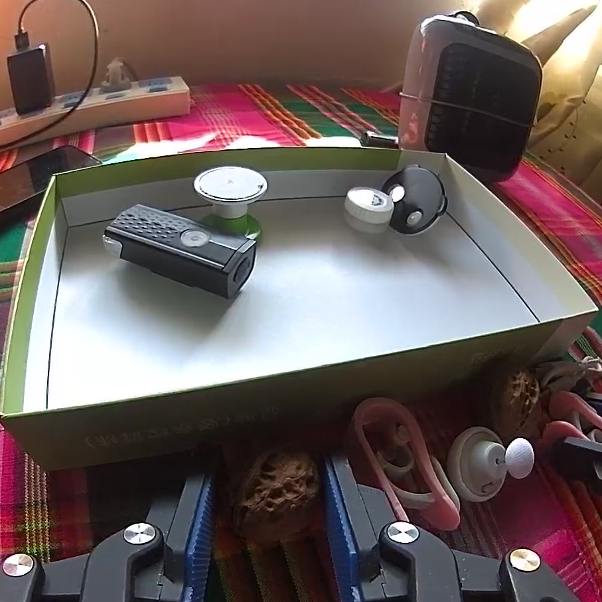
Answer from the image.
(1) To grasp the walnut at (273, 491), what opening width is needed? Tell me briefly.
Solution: For the walnut at (273, 491), the width is 2.4 centimeters.
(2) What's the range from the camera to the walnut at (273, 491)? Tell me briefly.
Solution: From the lens, the walnut at (273, 491) is about 10.2 centimeters away.
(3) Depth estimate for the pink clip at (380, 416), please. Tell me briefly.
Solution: The pink clip at (380, 416) lies at roughly 12.7 centimeters from the camera.
